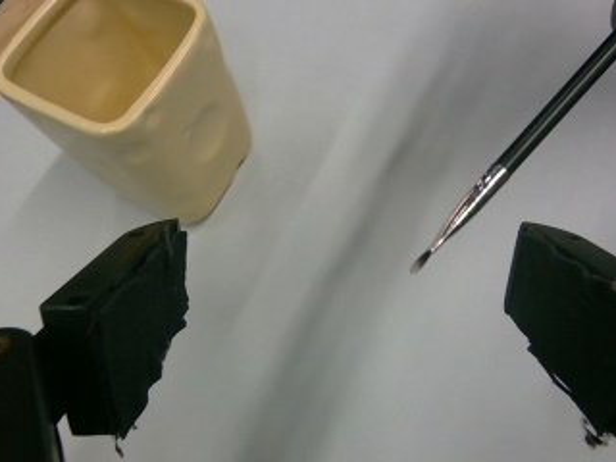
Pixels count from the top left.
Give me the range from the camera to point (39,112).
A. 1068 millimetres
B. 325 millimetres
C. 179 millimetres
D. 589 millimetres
C
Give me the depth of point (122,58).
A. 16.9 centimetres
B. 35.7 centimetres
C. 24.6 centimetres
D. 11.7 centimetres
C
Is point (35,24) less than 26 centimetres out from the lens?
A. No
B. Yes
B
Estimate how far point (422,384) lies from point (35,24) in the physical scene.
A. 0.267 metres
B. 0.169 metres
A
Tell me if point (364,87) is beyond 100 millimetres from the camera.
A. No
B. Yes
B
